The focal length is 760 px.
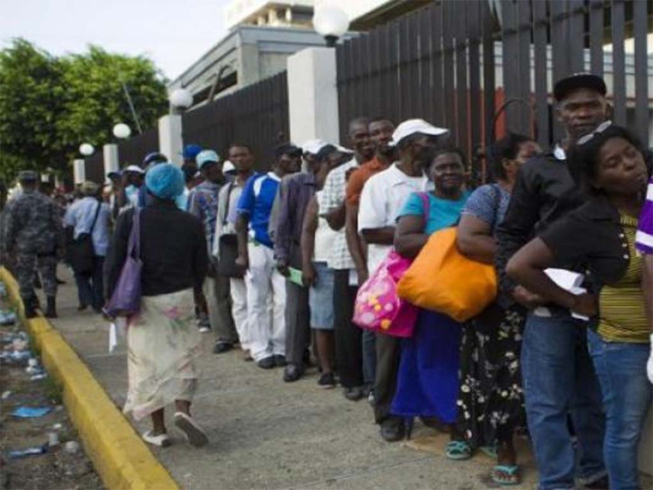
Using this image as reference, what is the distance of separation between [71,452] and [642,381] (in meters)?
3.76

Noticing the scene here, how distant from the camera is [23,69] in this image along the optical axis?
24.9 meters

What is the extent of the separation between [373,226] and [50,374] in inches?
157

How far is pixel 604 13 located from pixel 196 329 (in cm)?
292

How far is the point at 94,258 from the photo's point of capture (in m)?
9.62

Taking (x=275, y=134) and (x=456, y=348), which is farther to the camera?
(x=275, y=134)

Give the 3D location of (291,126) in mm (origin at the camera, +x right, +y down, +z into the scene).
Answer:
(-334, -1137, 7340)

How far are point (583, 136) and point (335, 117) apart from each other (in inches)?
157

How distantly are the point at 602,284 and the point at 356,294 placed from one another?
2394mm

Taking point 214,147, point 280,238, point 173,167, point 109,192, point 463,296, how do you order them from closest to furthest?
point 463,296, point 173,167, point 280,238, point 214,147, point 109,192

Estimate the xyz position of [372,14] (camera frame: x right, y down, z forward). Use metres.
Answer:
(1.77, -8.91, 29.61)

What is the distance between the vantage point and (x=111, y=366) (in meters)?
6.74

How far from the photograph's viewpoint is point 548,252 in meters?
2.81

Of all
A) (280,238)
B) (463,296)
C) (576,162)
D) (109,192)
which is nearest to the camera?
(576,162)

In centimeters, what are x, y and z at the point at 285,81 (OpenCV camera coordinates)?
(-41, -162, 760)

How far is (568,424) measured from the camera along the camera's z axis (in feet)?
12.3

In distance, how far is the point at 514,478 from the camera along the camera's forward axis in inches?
142

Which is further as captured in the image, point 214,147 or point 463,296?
point 214,147

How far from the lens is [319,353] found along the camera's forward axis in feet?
18.4

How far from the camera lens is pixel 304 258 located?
212 inches

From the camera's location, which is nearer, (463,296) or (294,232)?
(463,296)

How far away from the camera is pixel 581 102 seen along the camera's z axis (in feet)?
10.2

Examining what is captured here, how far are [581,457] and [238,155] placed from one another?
12.8ft
